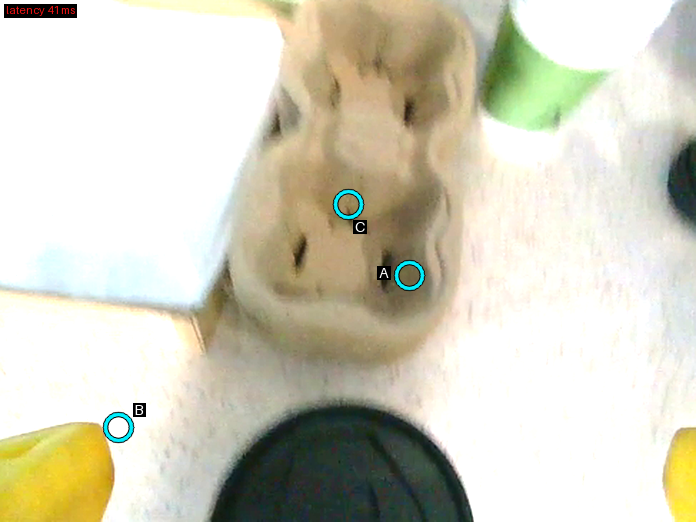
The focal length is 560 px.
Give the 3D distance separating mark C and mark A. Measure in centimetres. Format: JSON {"answer_cm": 5.3}
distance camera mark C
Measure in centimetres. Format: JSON {"answer_cm": 29.8}
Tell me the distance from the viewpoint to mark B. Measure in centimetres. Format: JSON {"answer_cm": 29.2}
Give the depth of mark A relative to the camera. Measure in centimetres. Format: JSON {"answer_cm": 27.4}
